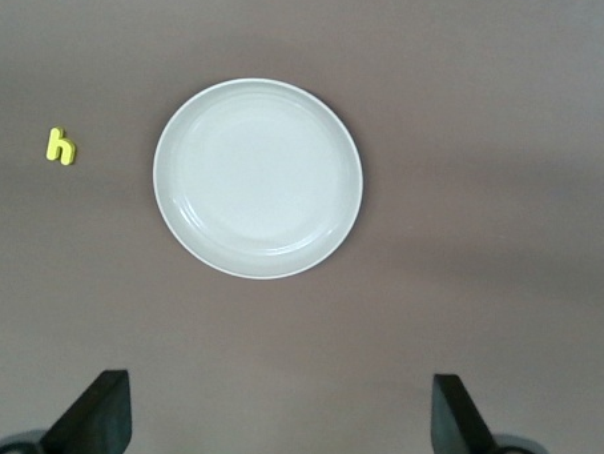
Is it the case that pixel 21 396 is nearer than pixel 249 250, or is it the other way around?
pixel 249 250

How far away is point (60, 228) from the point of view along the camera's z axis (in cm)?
54.9

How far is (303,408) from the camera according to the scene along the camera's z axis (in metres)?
0.61

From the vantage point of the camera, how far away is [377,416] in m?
0.61

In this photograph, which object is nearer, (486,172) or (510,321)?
(486,172)

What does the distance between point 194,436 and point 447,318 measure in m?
0.34

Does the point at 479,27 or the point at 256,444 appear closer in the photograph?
the point at 479,27

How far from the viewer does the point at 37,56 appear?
48.3cm

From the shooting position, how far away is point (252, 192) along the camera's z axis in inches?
20.21

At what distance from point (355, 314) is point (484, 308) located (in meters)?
0.14

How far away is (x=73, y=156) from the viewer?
517mm

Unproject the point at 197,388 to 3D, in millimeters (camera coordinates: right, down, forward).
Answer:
(-121, 186, 613)

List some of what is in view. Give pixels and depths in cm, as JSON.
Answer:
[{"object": "beige plate", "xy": [257, 179], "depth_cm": 50.7}]

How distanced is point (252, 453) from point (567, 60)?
55.7 cm

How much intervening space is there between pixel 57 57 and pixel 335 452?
530 mm

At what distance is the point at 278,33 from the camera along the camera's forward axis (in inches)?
18.07

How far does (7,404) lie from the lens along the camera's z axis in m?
0.64

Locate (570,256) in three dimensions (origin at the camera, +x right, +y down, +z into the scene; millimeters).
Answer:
(274, 30, 516)
